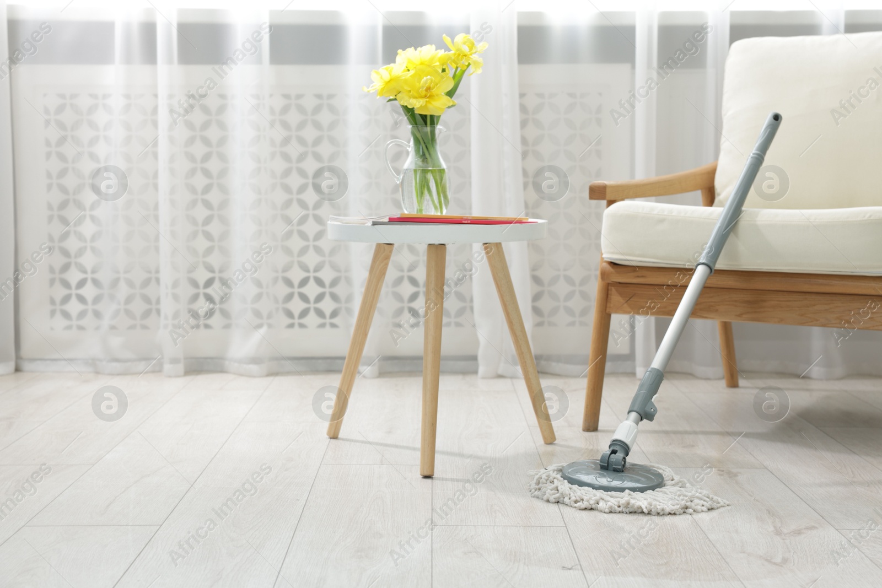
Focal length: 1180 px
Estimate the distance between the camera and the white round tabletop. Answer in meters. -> 2.19
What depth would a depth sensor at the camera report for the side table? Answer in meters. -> 2.21
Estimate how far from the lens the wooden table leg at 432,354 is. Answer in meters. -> 2.21
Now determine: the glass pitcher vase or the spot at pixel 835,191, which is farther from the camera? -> spot at pixel 835,191
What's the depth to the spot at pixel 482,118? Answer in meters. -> 2.99
